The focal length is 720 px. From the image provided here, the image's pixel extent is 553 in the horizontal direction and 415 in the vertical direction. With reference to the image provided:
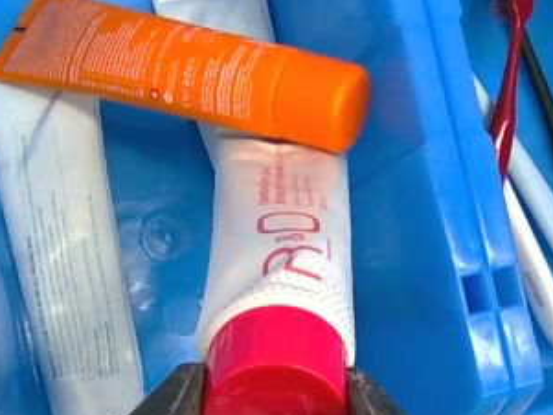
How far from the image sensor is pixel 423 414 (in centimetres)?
23.9

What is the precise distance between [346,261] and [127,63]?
0.132m

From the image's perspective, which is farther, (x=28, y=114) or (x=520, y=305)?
(x=28, y=114)

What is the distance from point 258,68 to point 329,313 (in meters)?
0.121

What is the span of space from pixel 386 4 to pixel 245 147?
0.202 feet

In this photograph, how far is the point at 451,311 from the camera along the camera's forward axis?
212 millimetres

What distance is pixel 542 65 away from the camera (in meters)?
0.359

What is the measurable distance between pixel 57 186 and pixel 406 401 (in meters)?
0.151

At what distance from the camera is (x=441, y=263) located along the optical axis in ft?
0.702

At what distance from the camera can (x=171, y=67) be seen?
10.02 inches

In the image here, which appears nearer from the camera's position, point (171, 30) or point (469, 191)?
point (469, 191)

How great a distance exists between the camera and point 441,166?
0.700 ft

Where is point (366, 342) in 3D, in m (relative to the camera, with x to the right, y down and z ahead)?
(0.035, 0.053, 0.277)

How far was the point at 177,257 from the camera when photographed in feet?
0.975

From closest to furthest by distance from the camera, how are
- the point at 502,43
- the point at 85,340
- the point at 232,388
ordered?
the point at 232,388
the point at 85,340
the point at 502,43

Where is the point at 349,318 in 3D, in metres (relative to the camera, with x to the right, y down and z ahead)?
(0.015, 0.023, 0.150)

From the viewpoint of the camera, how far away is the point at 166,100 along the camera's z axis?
25.3 centimetres

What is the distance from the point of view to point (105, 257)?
0.275 metres

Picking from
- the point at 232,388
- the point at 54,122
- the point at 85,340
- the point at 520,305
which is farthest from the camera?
the point at 54,122

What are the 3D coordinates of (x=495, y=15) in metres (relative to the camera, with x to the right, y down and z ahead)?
(0.103, -0.089, 0.350)

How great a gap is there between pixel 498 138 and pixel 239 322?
8.58 inches

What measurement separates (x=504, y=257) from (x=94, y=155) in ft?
0.518

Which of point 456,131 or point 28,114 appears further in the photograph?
point 28,114
